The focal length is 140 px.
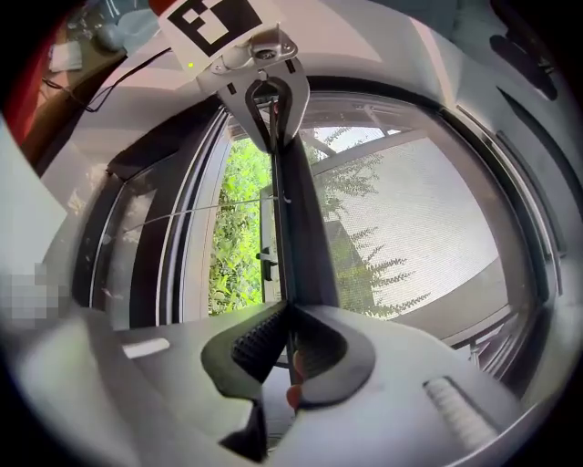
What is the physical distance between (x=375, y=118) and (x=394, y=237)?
39.2cm

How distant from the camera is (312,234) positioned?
4.76 inches

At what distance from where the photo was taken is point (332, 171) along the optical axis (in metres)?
0.47

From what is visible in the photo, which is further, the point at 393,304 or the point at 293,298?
the point at 393,304

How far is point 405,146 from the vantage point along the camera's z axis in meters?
0.38

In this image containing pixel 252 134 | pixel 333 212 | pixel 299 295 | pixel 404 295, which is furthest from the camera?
pixel 333 212

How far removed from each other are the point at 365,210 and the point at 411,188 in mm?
177

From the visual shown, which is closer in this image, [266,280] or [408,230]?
[408,230]

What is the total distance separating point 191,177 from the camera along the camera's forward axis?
17.1 cm

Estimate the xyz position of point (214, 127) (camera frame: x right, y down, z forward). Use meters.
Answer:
(-0.163, -0.229, 0.231)

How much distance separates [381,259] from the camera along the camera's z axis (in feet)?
1.14

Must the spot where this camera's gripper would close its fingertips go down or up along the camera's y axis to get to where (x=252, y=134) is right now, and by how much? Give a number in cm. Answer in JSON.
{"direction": "up", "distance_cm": 17.4}

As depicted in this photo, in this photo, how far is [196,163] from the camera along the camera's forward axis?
18.0 centimetres

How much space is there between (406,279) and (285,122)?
452 millimetres

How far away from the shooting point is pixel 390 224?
35.7 cm

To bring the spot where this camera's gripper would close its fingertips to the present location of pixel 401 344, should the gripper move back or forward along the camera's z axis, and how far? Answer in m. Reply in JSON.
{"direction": "back", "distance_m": 0.064}

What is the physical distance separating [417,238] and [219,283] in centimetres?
67.1

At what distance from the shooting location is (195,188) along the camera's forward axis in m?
0.18

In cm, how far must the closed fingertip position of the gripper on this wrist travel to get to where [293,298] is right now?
1.0

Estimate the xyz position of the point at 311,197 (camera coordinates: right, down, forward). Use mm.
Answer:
(20, -36, 131)

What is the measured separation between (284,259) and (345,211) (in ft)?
1.21

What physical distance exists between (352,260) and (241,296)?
441mm

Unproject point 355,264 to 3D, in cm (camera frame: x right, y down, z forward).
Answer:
(18.8, 9.0, 37.3)

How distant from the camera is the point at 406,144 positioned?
37.3cm

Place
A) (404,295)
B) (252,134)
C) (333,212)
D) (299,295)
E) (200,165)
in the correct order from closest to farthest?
(299,295)
(252,134)
(200,165)
(404,295)
(333,212)

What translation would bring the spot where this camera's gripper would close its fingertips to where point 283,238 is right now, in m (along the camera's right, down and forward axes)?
(0.001, -0.049, 0.019)

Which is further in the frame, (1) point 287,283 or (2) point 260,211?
(2) point 260,211
